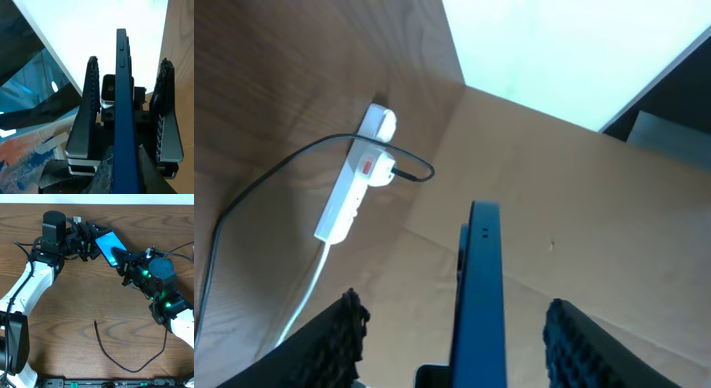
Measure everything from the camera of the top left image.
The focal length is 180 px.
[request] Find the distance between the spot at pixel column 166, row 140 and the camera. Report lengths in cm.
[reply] About 12.7 cm from the camera.
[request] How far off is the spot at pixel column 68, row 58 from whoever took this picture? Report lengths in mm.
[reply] That's 587 mm.
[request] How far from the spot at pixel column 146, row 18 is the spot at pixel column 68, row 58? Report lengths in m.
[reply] Roughly 0.276 m.
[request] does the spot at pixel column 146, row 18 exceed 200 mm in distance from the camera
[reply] Yes.
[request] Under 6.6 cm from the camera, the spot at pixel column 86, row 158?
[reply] No.
